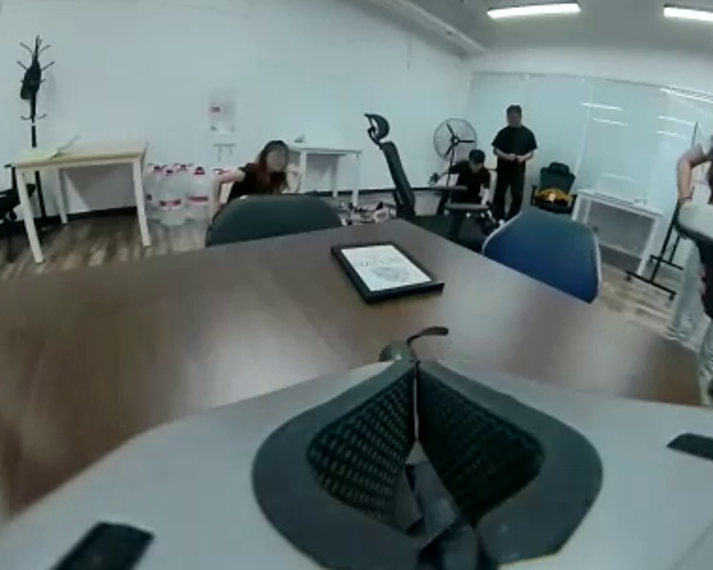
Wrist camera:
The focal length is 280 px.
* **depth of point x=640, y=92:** 1883 millimeters
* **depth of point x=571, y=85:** 2521 millimeters
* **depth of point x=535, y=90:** 2927 millimeters
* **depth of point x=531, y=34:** 2619 millimeters
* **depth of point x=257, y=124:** 2620 millimeters
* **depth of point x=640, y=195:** 2334 millimeters
